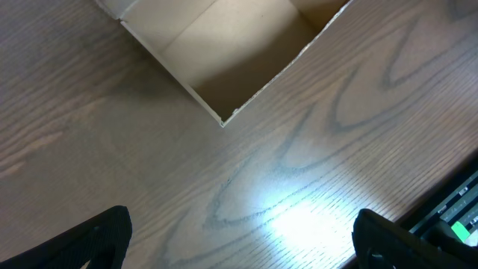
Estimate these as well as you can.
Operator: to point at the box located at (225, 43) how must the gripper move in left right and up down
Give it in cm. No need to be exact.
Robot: 2 cm left and 4 cm up.
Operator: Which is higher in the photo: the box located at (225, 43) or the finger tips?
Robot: The box located at (225, 43).
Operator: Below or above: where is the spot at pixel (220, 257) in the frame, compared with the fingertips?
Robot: Below.
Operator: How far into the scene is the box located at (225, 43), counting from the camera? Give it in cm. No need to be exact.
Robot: Around 33 cm.
